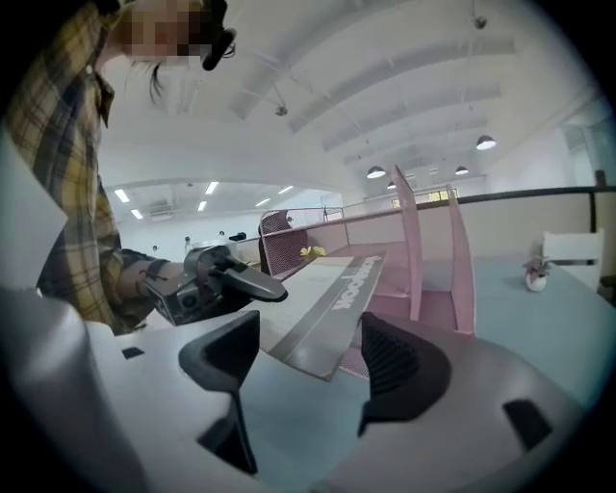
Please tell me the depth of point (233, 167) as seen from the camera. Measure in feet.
about 7.8 feet
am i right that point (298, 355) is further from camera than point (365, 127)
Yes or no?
no
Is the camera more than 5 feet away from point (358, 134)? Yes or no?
yes
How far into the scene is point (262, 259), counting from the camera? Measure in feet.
about 3.7 feet
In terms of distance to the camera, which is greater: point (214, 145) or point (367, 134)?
point (367, 134)
